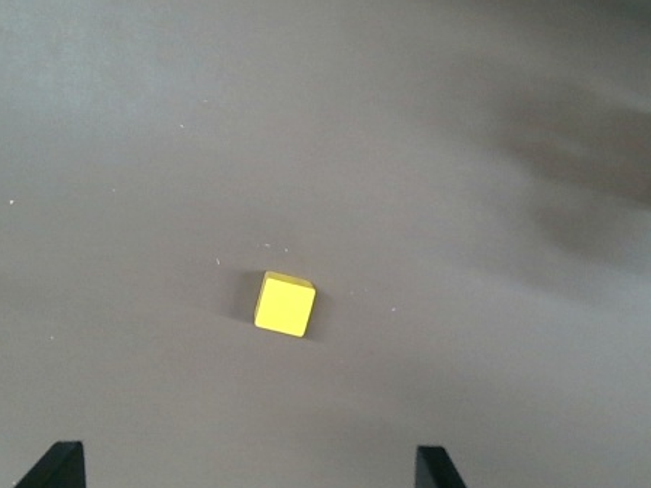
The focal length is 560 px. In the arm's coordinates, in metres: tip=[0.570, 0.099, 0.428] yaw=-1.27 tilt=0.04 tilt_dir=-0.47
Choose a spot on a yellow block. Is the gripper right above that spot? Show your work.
Yellow block: pixel (286, 297)
Where the gripper would land: (267, 282)
Gap right in the image ≈ 0.018 m
Gap up in the image ≈ -0.015 m
Image right, in the arm's axes = (cos(yaw), sin(yaw)) = (cos(-1.27), sin(-1.27)) = (0.296, -0.955)
Image up, in the arm's axes = (-sin(yaw), cos(yaw)) = (0.955, 0.296)
Move = gap right · image right + gap up · image up = 0.018 · (0.296, -0.955) + (-0.015) · (0.955, 0.296) = (-0.009, -0.022) m
New position = tip + move = (0.570, 0.099) + (-0.009, -0.022) = (0.561, 0.077) m
Length of the move = √((-0.009)² + (-0.022)²) = 0.024 m
Lined up (within 0.02 m)? 0.024 ≥ 0.02, so no
